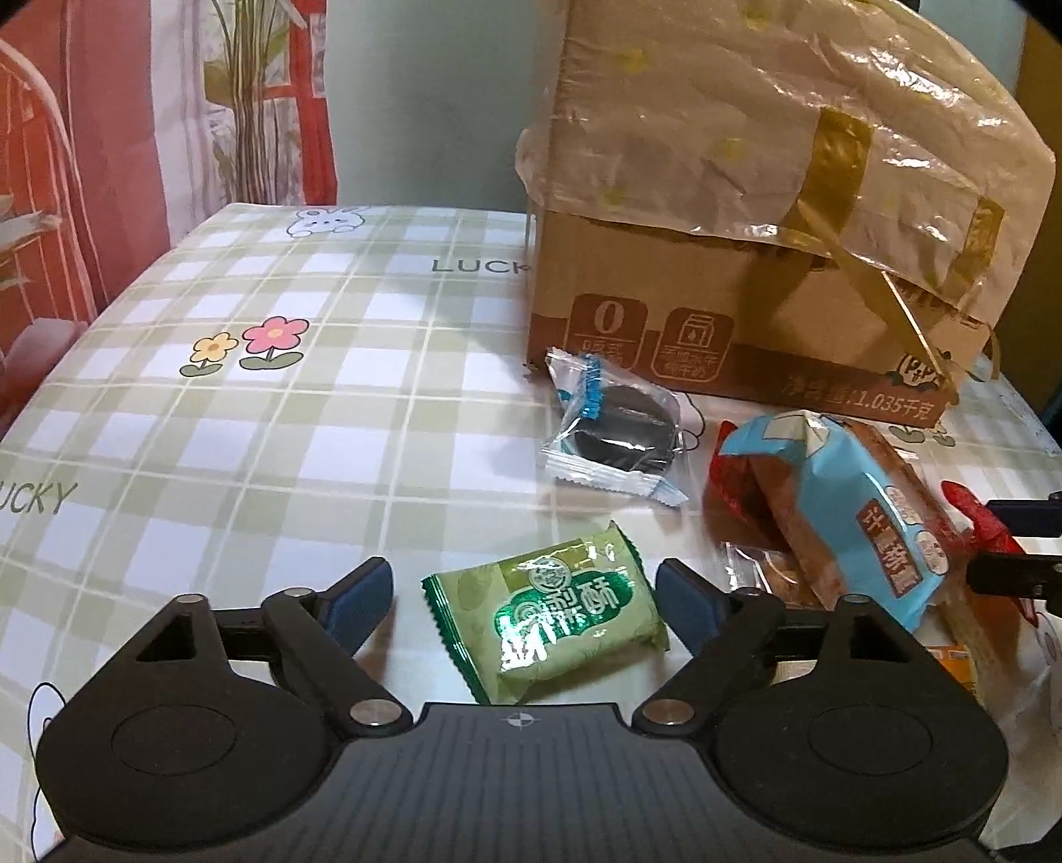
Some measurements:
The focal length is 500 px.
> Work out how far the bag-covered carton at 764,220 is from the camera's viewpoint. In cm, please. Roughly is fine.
approximately 18 centimeters
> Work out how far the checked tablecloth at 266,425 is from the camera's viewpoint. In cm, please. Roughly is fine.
approximately 21 centimeters
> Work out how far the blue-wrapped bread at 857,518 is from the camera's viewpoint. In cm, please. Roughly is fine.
approximately 14 centimeters
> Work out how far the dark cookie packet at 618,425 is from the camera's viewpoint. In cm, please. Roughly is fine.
approximately 20 centimeters
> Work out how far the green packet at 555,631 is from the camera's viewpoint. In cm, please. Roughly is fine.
approximately 14 centimeters
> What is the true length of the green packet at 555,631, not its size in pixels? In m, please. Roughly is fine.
approximately 0.07 meters
